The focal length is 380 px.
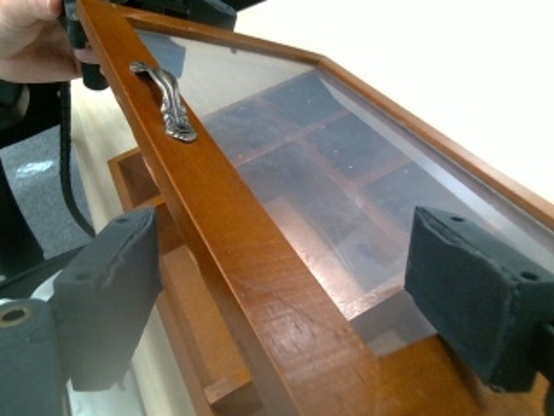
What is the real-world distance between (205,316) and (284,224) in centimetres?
10.8

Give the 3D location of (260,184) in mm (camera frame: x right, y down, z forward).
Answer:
(-8, -11, 174)

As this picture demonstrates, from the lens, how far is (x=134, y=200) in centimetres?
26.5

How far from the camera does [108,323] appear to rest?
71 mm

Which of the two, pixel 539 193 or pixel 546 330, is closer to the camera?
pixel 546 330

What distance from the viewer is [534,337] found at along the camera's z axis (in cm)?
7.3

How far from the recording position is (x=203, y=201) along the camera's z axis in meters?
0.101

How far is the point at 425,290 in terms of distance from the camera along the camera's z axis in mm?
96

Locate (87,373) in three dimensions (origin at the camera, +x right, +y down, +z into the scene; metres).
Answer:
(-0.037, 0.033, 0.071)

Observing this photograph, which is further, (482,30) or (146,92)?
(482,30)

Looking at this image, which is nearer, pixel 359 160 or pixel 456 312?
pixel 456 312

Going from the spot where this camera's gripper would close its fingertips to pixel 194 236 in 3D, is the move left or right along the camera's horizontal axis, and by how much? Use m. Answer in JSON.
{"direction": "left", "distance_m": 0.021}

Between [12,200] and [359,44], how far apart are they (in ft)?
1.506

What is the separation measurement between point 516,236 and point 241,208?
16.3cm

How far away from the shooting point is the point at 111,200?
1.086 feet

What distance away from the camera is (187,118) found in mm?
147

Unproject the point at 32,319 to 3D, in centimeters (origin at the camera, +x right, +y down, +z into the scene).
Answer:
(-4.2, 1.9, 6.1)

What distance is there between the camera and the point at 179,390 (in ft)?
0.716

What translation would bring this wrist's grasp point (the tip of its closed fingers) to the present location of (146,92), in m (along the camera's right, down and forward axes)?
(-0.057, -0.056, 0.045)

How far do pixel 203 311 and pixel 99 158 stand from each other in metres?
0.226

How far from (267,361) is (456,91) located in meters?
0.364

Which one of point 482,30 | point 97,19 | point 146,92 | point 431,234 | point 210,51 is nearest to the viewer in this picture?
point 431,234

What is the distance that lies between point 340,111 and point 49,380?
0.240 meters

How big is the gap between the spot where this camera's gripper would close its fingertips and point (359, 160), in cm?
11.8

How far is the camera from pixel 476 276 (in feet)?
0.258

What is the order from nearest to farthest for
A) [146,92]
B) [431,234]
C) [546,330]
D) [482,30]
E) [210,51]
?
[546,330] → [431,234] → [146,92] → [210,51] → [482,30]

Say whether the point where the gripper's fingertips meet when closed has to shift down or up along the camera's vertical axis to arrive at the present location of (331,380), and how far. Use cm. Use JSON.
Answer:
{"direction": "down", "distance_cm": 2.6}
